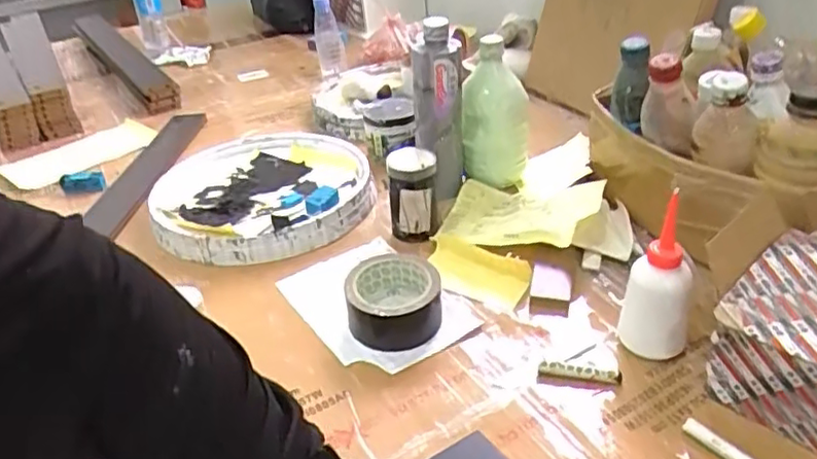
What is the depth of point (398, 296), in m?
0.651
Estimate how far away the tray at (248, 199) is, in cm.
86.5
